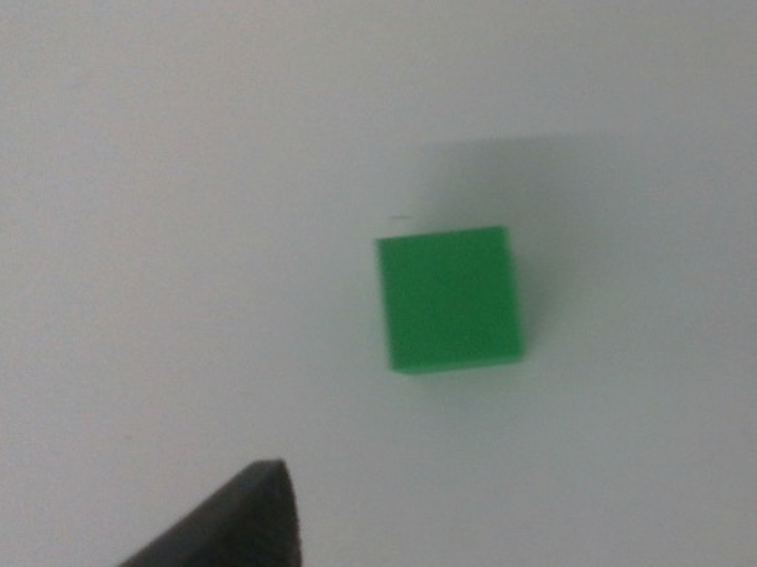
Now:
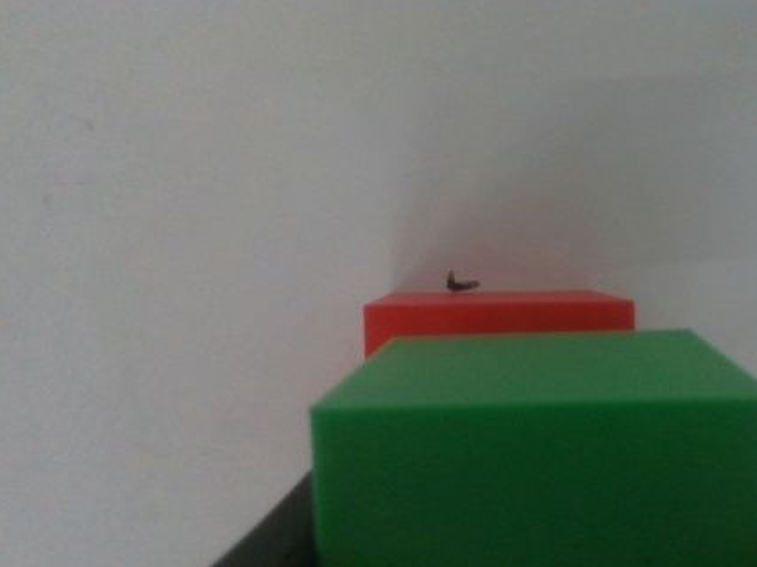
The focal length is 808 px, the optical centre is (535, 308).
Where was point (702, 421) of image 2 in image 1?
moved
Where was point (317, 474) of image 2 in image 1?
on the gripper
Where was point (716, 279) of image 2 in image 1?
out of view
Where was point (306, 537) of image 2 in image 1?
on the gripper
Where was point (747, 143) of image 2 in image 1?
out of view
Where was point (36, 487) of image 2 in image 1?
out of view
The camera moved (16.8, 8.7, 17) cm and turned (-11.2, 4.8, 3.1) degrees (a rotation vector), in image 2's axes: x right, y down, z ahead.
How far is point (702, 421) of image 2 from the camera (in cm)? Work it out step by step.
Same point in image 1: it moved, so can't triangulate
Depth by eye ≈ 8.5 cm
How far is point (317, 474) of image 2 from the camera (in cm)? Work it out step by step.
Same point in image 1: it moves with the camera, so can't triangulate
Depth by eye ≈ 8.5 cm
